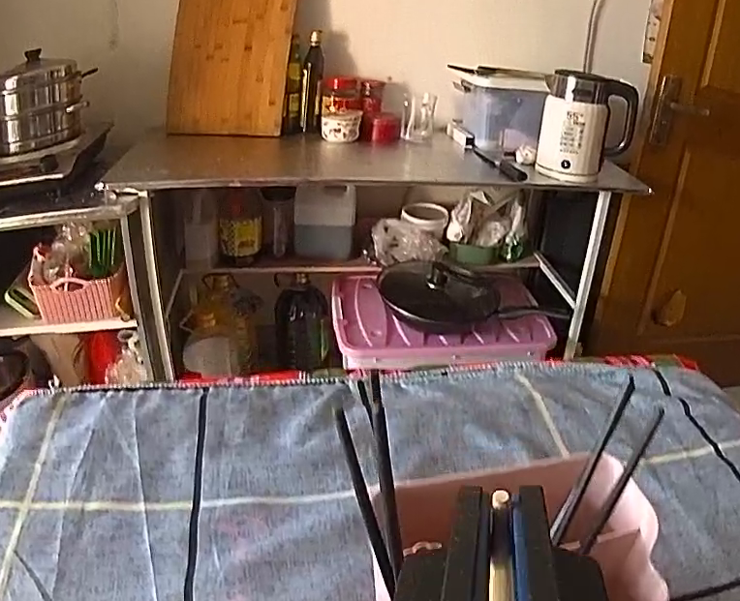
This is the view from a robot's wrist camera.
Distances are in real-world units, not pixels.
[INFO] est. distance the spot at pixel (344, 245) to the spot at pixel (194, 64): 63 cm
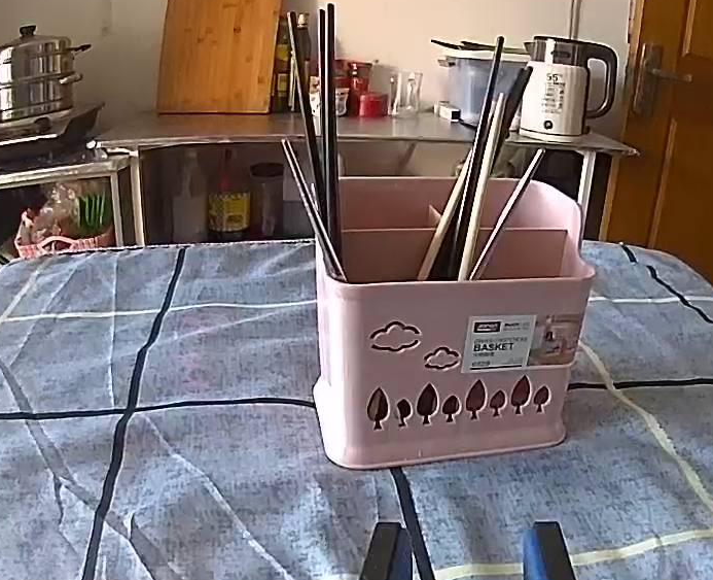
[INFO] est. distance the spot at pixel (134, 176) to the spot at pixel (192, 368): 96 cm
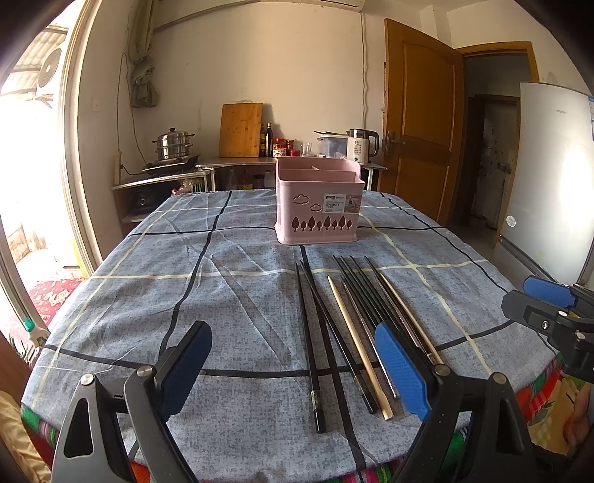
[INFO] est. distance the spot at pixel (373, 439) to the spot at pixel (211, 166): 141 cm
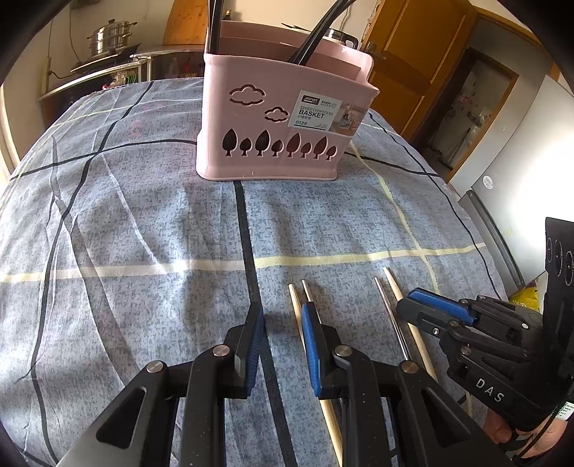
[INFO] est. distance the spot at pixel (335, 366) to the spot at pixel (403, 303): 10 cm
